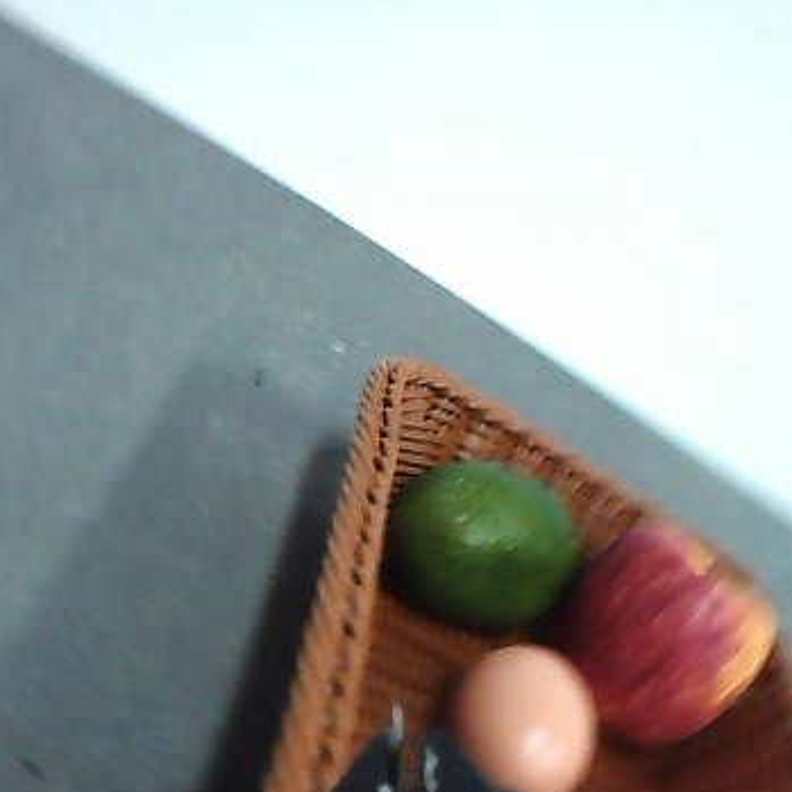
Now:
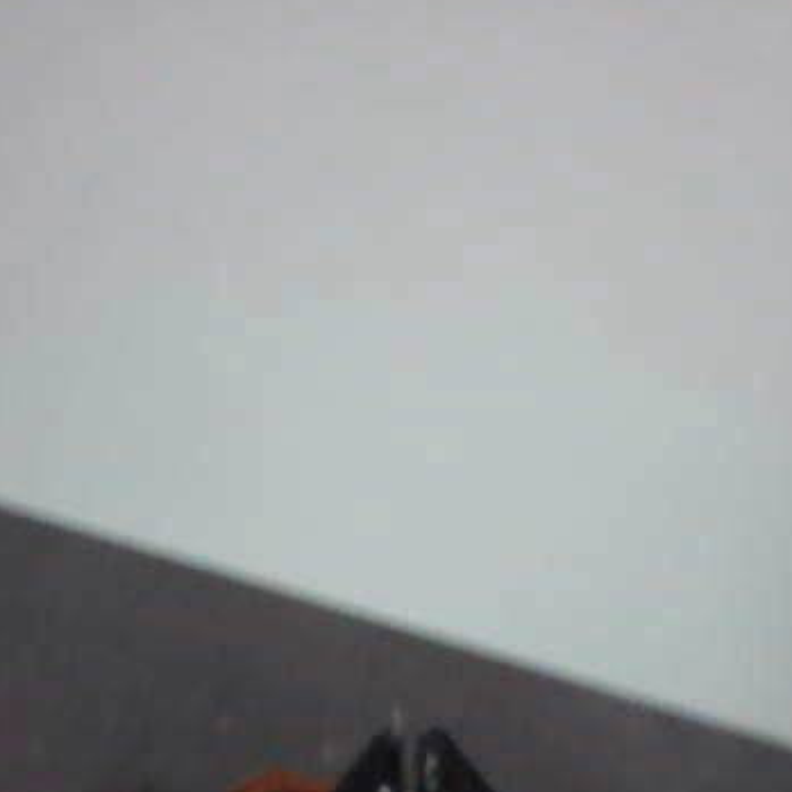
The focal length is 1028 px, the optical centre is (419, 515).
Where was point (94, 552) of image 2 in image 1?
[208, 158]
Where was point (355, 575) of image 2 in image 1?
[477, 260]
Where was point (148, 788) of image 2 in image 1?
[260, 374]
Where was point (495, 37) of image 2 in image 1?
out of view
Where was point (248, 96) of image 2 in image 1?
out of view
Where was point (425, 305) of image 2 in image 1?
out of view
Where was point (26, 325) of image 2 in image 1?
out of view
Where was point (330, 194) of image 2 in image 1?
out of view
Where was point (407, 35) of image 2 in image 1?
out of view
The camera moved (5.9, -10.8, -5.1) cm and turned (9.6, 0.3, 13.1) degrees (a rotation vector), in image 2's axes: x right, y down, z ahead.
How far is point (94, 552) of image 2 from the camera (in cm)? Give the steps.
Match in image 1: (208, 158)
Lens distortion: small
Corrected for the turn = (208, 158) rotated by (-9.6, -0.3, -13.1) degrees = (157, 395)
Shift in y = 395 − 552 = -157 px
Pixels from centre = 395 − 515 = -120 px
Depth = (focal length × move down − pixels from centre × move ahead) / shift = (1028 × (-10.8) − (-120) × (-5.1)) / (-157) = (-11102.4 − 612) / (-157) = -11714.4 / (-157) = 74.6 cm
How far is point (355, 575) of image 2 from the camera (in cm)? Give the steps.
Match in image 1: (477, 260)
Lens distortion: small
Corrected for the turn = (477, 260) rotated by (-9.6, -0.3, -13.1) degrees = (432, 430)
Shift in y = 430 − 575 = -145 px
Pixels from centre = 430 − 515 = -85 px
Depth = (focal length × move down − pixels from centre × move ahead) / shift = (1028 × (-10.8) − (-85) × (-5.1)) / (-145) = (-11102.4 − 433.5) / (-145) = -11535.9 / (-145) = 79.6 cm
